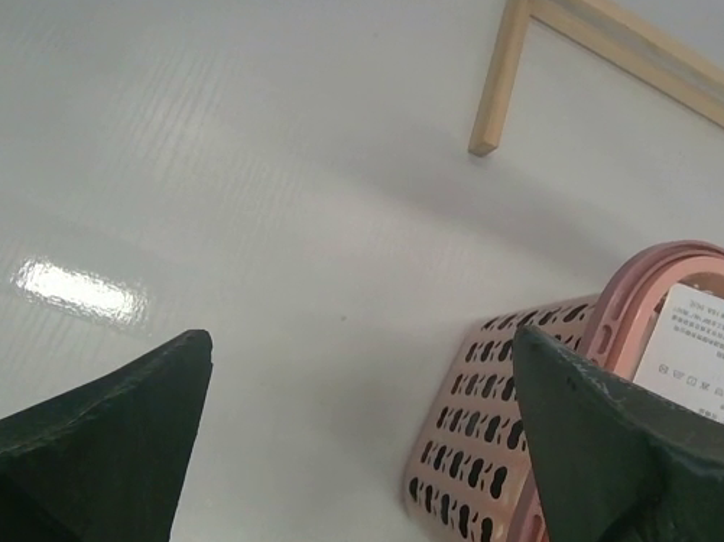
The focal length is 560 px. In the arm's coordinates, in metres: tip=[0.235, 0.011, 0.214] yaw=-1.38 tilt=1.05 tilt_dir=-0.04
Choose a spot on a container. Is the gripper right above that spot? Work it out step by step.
Container: pixel (468, 487)
Where the gripper would land: (248, 342)
Offset right in the picture ≈ 0.094 m
Offset up in the picture ≈ -0.070 m
Picture right, in the arm's axes = (cos(yaw), sin(yaw)) = (cos(-1.38), sin(-1.38)) = (0.190, -0.982)
Picture up, in the arm's axes = (-sin(yaw), cos(yaw)) = (0.982, 0.190)
Move = offset right * picture right + offset up * picture up = 0.094 * (0.190, -0.982) + (-0.070) * (0.982, 0.190) = (-0.051, -0.106) m
New position = tip + move = (0.235, 0.011) + (-0.051, -0.106) = (0.184, -0.095) m
Length of the move = sqrt((-0.051)^2 + (-0.106)^2) = 0.118 m
Lined up (within 0.02 m)? 0.118 >= 0.02, so no
